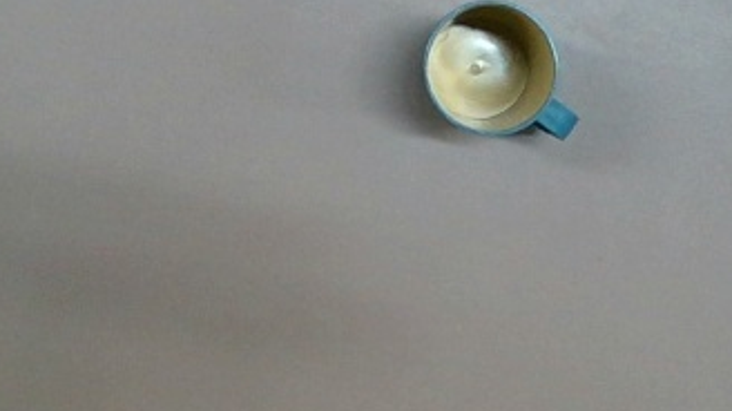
With fingers that open to 0.07 m, is the cup narrow enough for the gripper to close around it? Write 1 for yes and 0 for no.
0
Does the cup have to shift right or left so it's in the horizontal middle of the photo?
left
